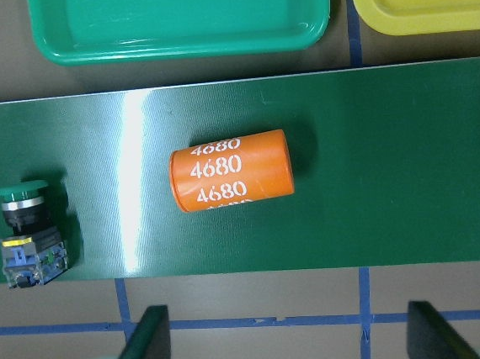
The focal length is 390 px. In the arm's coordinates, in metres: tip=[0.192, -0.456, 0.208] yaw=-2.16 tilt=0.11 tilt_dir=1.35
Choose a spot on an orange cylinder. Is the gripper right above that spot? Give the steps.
Orange cylinder: pixel (241, 170)
Going straight down, the gripper lands at: (291, 222)
Offset right in the image ≈ -0.031 m
Offset up in the image ≈ 0.047 m
Image right, in the arm's axes = (cos(yaw), sin(yaw)) = (cos(-2.16), sin(-2.16)) = (-0.556, -0.831)
Image up, in the arm's axes = (-sin(yaw), cos(yaw)) = (0.831, -0.556)
Move = offset right × image right + offset up × image up = -0.031 × (-0.556, -0.831) + 0.047 × (0.831, -0.556) = (0.056, 0.000) m
New position = tip + move = (0.192, -0.456) + (0.056, 0.000) = (0.248, -0.456) m
Length of the move = √(0.056² + 0.000²) = 0.056 m
Lined up (within 0.02 m)? 0.056 ≥ 0.02, so no
